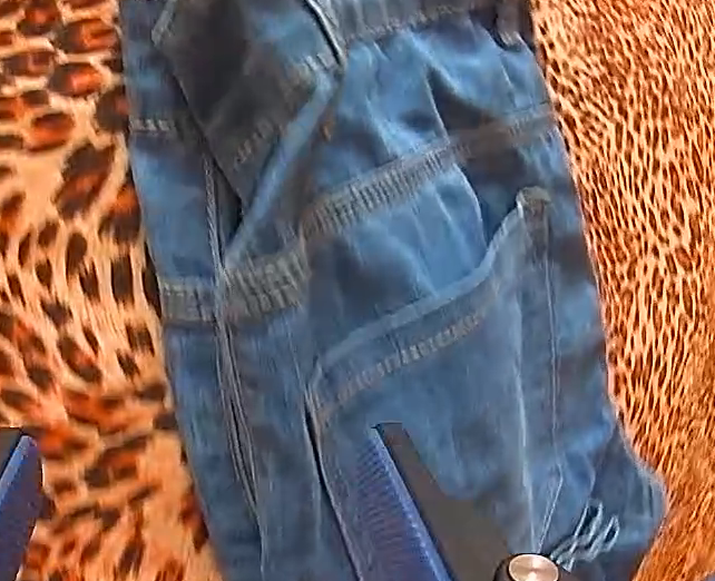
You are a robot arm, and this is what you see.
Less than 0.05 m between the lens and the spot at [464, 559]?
Nope.

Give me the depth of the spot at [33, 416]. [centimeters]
16.9 cm.

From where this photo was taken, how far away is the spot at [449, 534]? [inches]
3.9 in.

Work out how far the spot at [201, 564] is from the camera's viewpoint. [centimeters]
20.8 cm.

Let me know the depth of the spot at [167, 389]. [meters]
0.196 m.

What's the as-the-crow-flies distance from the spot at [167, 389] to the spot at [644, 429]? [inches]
15.1 in.

